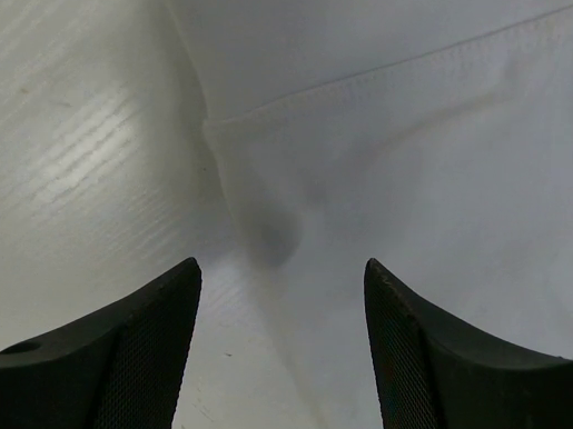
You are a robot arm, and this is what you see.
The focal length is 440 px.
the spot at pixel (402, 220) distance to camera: 18.8cm
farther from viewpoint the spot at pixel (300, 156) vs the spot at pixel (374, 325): the spot at pixel (300, 156)
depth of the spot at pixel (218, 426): 22.1cm
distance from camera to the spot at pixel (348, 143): 17.0cm
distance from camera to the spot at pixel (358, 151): 17.2cm
